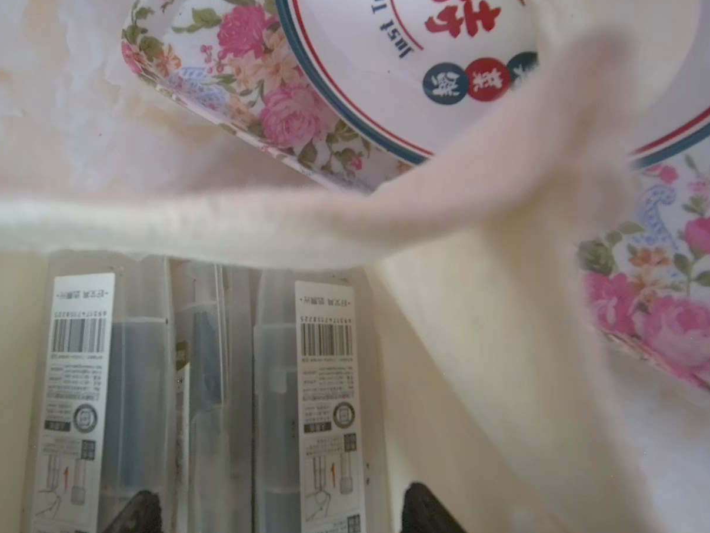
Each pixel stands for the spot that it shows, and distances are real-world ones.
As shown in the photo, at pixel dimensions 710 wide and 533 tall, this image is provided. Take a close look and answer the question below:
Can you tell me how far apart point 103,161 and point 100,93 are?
34mm

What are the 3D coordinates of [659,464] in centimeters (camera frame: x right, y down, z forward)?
(11.5, 7.2, 17.5)

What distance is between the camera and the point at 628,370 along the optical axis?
178 millimetres

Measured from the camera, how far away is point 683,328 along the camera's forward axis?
0.589 feet

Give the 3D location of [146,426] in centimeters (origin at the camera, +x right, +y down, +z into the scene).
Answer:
(-5.8, 4.1, 9.9)

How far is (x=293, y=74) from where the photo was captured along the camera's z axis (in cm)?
18.7

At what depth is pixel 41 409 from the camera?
0.325ft

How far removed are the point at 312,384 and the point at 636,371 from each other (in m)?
0.139

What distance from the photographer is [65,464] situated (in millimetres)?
95

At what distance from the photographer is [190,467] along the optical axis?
101 millimetres

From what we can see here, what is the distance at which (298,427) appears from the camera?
10.7 cm

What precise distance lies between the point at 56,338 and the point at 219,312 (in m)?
0.051

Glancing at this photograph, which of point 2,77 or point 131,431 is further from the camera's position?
point 2,77

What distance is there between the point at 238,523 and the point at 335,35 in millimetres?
181

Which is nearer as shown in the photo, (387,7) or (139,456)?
(139,456)

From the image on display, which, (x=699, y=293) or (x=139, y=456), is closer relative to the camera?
(x=139, y=456)

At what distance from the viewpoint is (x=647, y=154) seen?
173 millimetres

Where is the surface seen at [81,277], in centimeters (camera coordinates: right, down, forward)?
(-8.5, 0.3, 10.8)

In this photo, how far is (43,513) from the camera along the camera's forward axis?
0.092m

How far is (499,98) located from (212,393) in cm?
15.7
